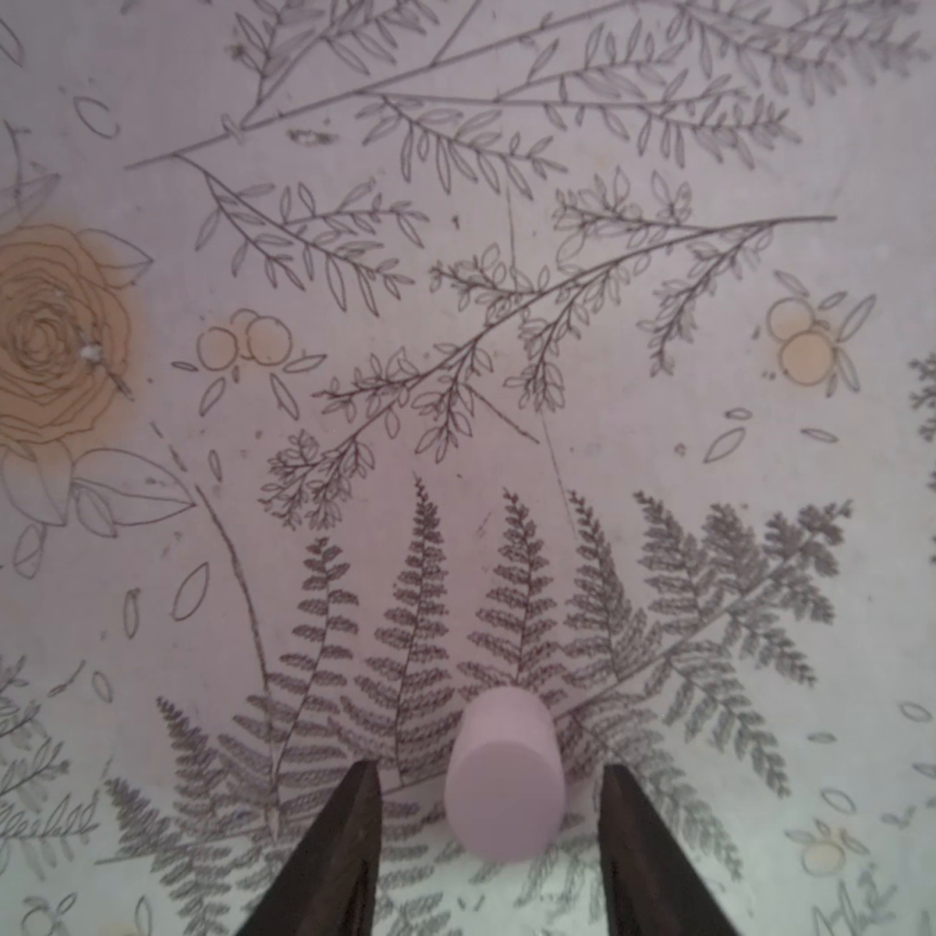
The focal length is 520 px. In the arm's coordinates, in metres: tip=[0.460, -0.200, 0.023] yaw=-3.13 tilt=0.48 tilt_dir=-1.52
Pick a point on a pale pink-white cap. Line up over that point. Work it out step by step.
Pale pink-white cap: at (505, 777)
Where the gripper would land: (503, 781)
Error right in the picture ≈ 0.001 m
Error up in the picture ≈ 0.007 m
Picture right, in the arm's axes = (cos(yaw), sin(yaw)) = (cos(-3.13), sin(-3.13)) = (-1.000, -0.012)
Picture up, in the arm's axes = (-sin(yaw), cos(yaw)) = (0.012, -1.000)
Move = error right × picture right + error up × picture up = 0.001 × (-1.000, -0.012) + 0.007 × (0.012, -1.000) = (-0.001, -0.007) m
Target = tip + move = (0.460, -0.200) + (-0.001, -0.007) = (0.459, -0.207) m
Length of the move = √((-0.001)² + (-0.007)²) = 0.007 m
Lined up before the move (within 0.02 m)? 0.007 < 0.02, so yes
